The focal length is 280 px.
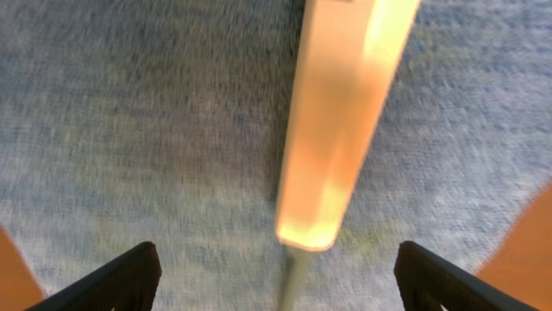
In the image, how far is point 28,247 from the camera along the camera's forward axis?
0.187 m

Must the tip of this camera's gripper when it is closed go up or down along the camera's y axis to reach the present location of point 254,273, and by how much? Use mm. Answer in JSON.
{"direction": "down", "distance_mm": 42}

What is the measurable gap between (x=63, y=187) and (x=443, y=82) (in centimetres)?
19.6

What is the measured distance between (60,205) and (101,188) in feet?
0.109

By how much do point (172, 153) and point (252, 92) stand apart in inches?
2.05

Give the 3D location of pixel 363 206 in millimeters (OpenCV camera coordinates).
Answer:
(49, 26, 148)

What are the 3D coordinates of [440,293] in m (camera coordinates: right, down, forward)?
(0.042, 0.033, 0.068)

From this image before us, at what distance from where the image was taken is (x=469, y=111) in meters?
0.117

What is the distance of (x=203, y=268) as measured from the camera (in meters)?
0.186

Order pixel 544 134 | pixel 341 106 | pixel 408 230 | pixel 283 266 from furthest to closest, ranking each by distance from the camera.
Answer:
pixel 283 266
pixel 408 230
pixel 544 134
pixel 341 106

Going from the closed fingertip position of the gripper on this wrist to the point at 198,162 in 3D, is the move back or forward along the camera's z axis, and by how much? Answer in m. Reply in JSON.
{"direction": "forward", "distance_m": 0.044}

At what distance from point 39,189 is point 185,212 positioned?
0.277 feet

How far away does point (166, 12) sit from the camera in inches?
4.12

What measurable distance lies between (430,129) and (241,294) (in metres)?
0.162

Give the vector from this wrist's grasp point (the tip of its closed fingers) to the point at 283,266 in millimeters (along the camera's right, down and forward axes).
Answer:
(8, 35, 83)

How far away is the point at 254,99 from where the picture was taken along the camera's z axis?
121 millimetres

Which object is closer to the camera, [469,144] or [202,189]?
[469,144]

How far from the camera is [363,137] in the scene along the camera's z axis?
0.355 feet

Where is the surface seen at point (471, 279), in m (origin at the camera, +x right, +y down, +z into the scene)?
(0.047, 0.029, 0.065)

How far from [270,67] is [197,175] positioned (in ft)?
0.220

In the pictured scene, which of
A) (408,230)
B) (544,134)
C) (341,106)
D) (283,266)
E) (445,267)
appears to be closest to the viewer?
(445,267)

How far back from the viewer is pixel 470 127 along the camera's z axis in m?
0.121

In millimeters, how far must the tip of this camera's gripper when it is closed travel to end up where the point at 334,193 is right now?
41

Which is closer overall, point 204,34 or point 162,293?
point 204,34

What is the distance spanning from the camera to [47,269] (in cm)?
19.9

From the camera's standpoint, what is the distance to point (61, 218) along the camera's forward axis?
6.66 inches
